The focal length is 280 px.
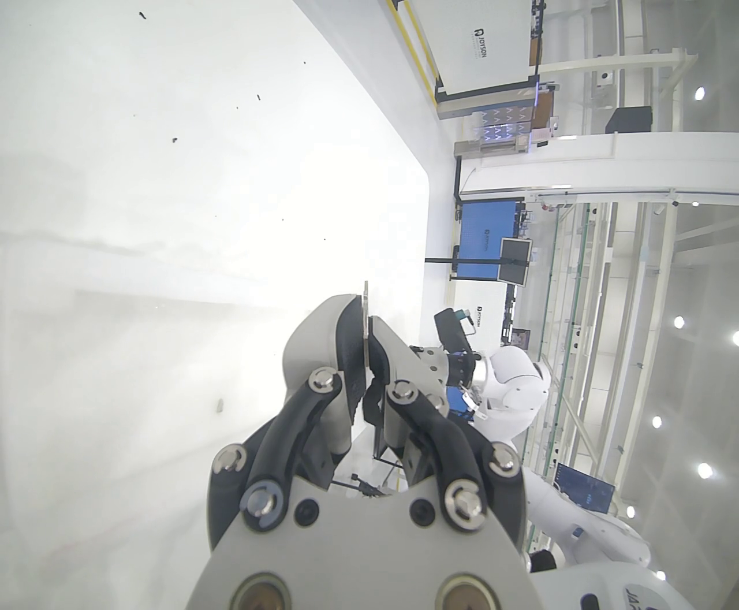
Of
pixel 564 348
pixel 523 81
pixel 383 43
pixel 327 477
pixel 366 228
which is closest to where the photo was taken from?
pixel 327 477

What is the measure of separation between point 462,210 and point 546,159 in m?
1.170

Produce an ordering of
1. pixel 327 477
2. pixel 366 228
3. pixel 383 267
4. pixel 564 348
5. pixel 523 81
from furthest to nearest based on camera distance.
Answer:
pixel 564 348, pixel 523 81, pixel 383 267, pixel 366 228, pixel 327 477

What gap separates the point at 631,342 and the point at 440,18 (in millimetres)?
4280

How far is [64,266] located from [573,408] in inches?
218.75

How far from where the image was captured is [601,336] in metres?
4.004

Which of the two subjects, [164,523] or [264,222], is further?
[264,222]

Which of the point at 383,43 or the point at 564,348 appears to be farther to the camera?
the point at 564,348

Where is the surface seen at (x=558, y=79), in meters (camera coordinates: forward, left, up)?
(3.308, -2.524, 3.074)

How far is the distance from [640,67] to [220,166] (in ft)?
16.146

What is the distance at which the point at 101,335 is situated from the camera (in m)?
0.157

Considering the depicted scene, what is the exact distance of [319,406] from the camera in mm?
84

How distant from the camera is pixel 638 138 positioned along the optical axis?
114.83 inches

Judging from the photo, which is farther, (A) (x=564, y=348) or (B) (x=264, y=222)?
(A) (x=564, y=348)

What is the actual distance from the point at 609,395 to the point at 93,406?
17.513 feet

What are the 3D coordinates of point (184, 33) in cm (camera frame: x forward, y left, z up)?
(18.2, 13.1, 20.6)

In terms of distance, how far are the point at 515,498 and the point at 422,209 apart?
2.526ft

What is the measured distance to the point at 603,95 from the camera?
3.276 meters

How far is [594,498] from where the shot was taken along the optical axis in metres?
2.383

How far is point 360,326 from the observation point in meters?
0.124

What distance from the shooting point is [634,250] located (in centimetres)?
366.0

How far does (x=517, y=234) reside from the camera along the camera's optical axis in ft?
12.764

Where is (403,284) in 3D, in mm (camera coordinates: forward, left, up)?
(674, -97, 76)
